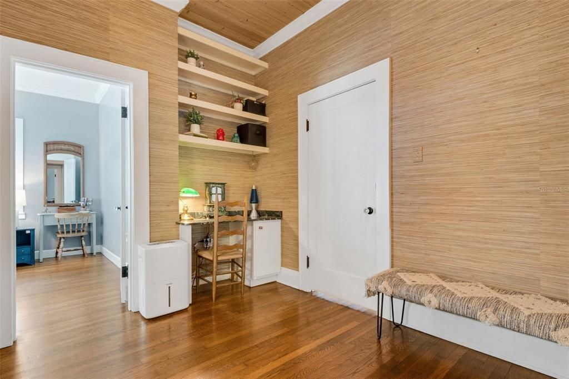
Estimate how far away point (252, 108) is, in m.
3.771
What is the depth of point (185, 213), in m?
3.234
